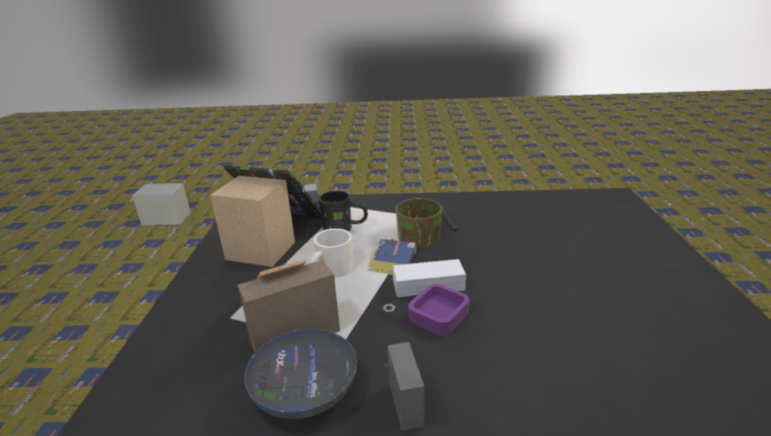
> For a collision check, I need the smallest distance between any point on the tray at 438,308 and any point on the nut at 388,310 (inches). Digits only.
1
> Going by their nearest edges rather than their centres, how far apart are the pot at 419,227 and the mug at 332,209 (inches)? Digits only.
3
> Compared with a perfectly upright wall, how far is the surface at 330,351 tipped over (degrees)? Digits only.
48
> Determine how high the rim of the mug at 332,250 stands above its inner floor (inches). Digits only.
3
